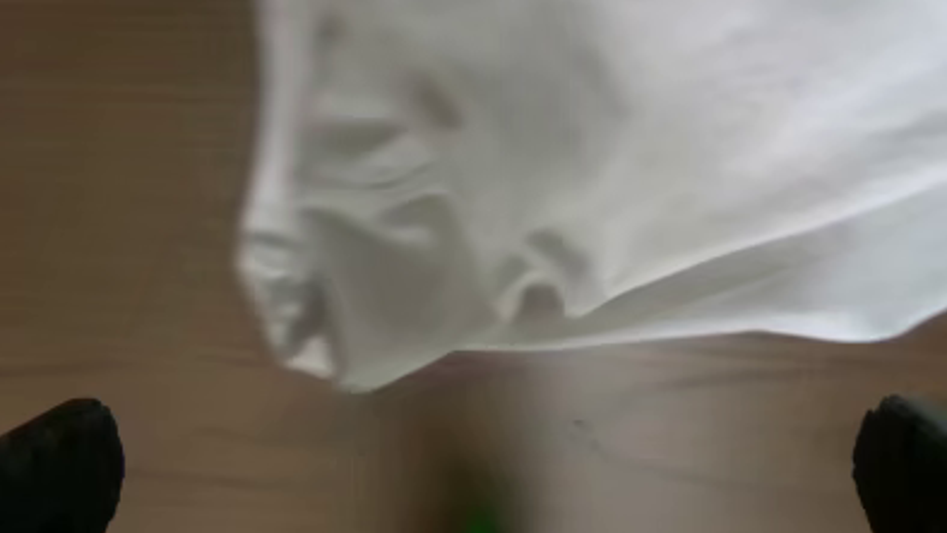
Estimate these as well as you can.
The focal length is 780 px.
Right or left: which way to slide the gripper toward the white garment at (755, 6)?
Right.
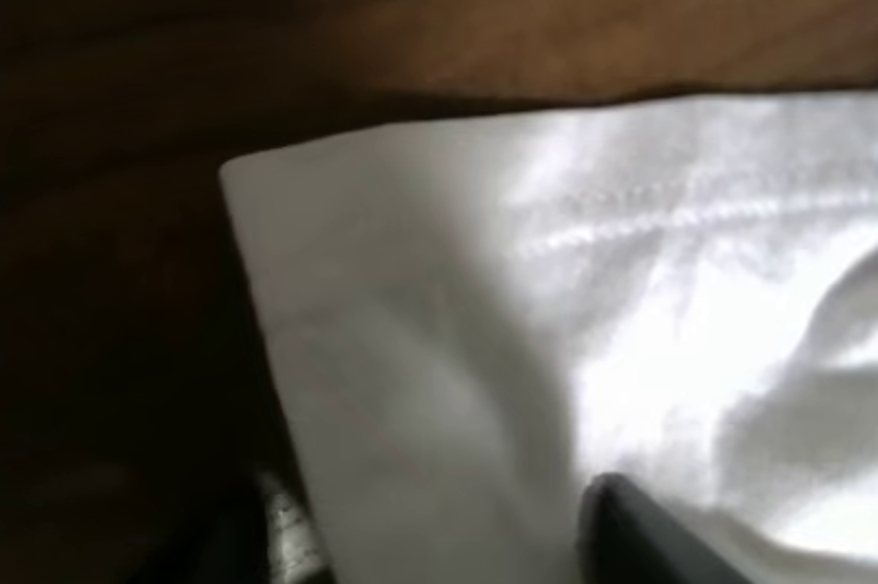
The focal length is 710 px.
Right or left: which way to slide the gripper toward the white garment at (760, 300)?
Right.
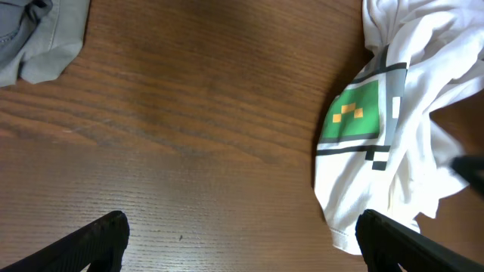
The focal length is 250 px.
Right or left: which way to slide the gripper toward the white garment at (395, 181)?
Right.
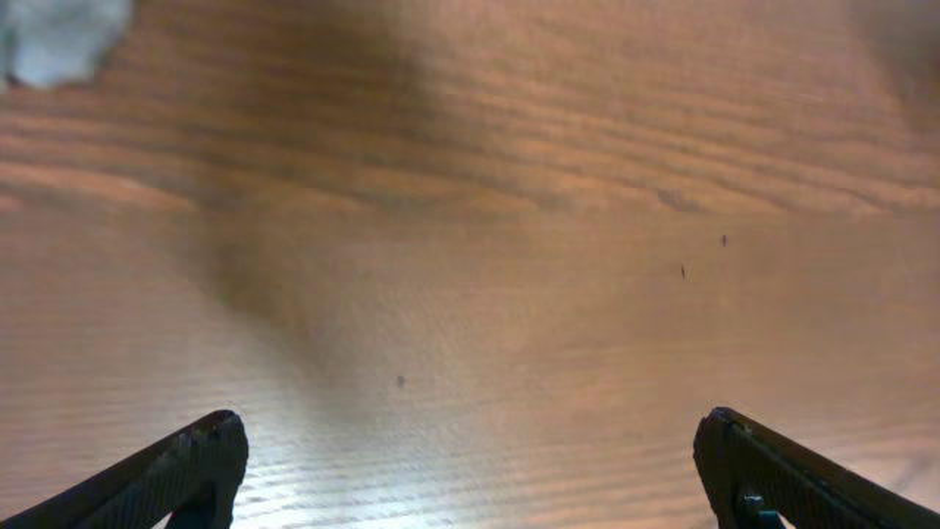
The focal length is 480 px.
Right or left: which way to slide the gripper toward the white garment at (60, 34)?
Left.
